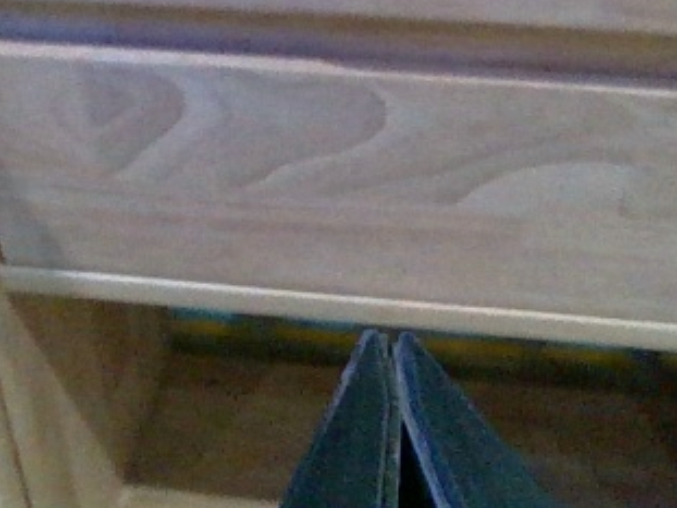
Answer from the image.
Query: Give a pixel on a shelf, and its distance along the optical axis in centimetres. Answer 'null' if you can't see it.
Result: (486, 182), 43.6 cm
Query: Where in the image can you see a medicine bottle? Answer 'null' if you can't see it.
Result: null
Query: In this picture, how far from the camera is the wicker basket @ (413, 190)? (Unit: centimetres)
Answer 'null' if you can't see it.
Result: null
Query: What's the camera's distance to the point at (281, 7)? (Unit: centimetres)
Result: 38.0
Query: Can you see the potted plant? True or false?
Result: false
